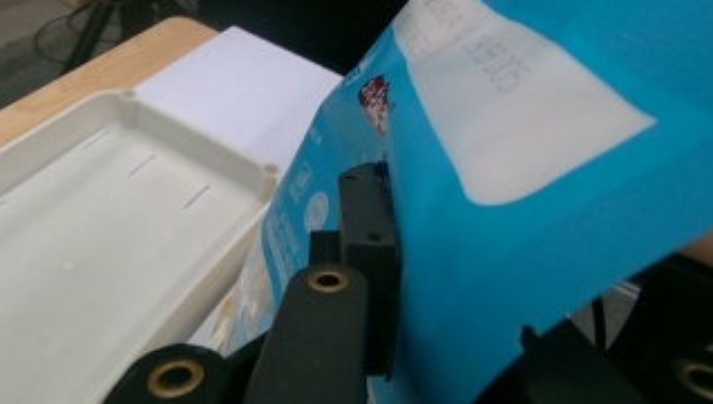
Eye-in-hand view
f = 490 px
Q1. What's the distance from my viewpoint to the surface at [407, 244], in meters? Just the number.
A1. 0.085

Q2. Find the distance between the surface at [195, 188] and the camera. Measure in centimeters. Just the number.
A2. 44.1

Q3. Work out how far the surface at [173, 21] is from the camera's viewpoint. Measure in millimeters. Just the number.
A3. 654

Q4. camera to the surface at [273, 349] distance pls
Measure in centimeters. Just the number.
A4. 5.9

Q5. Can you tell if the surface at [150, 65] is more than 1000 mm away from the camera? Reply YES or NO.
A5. NO

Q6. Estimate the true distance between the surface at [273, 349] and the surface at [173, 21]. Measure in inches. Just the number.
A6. 27.4

